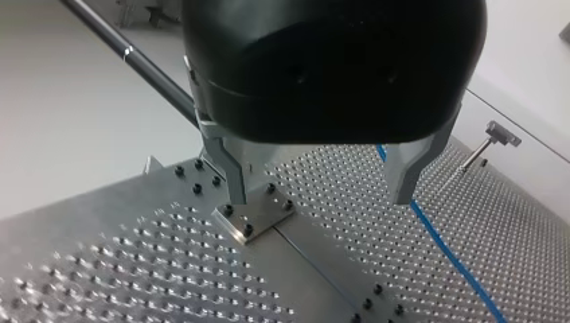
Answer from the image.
- what is distance of point (172,81) to the camera
- 63.1 centimetres
- what depth is point (555,62) at
- 139.0 centimetres
- Note to self: check how much farther point (2,158) is from the camera than point (252,281).
- 84.1 centimetres
